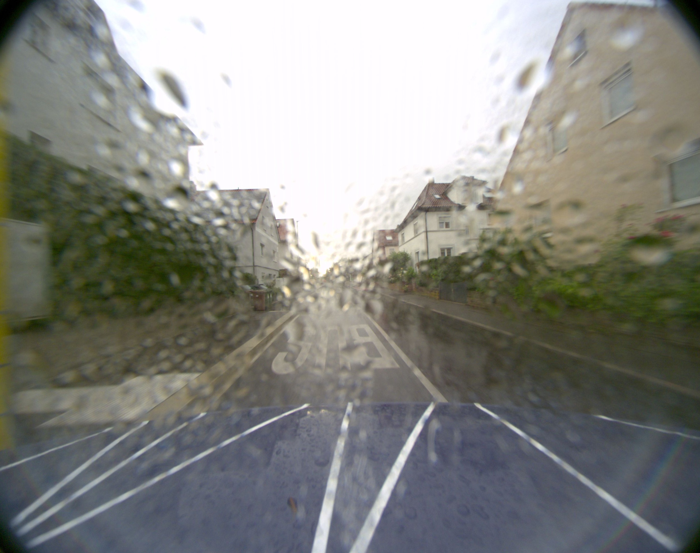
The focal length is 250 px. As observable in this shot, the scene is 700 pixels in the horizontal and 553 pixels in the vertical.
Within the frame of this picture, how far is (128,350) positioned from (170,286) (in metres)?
1.65

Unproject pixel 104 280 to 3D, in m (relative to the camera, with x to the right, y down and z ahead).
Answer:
(-4.33, 0.02, 4.31)

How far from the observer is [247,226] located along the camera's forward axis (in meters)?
20.5

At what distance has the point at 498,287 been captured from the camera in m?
8.89

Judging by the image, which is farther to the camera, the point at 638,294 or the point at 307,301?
the point at 307,301

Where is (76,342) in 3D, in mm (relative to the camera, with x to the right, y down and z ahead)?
(-4530, 1048, 4055)

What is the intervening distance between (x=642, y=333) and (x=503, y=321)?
388 cm

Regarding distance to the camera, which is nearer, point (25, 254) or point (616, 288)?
point (25, 254)

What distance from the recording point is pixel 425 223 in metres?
22.1

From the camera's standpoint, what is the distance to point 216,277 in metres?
8.55

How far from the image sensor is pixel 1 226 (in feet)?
9.93

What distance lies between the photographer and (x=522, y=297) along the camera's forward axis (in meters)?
7.61

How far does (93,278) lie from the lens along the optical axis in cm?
412

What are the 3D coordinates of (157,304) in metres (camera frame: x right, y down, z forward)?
(-4.46, 0.58, 5.65)

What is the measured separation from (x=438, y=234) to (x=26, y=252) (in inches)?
908

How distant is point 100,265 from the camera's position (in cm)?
426

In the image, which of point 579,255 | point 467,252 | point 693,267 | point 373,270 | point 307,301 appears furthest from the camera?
point 373,270

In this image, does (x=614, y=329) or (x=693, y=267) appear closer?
(x=693, y=267)

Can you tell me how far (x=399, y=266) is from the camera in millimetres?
25774

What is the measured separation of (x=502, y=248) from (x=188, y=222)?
11132 mm

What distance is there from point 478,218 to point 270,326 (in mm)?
21355

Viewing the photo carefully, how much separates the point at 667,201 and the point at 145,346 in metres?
12.7

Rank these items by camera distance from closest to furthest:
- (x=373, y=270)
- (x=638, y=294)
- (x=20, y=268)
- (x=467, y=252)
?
(x=20, y=268) → (x=638, y=294) → (x=467, y=252) → (x=373, y=270)
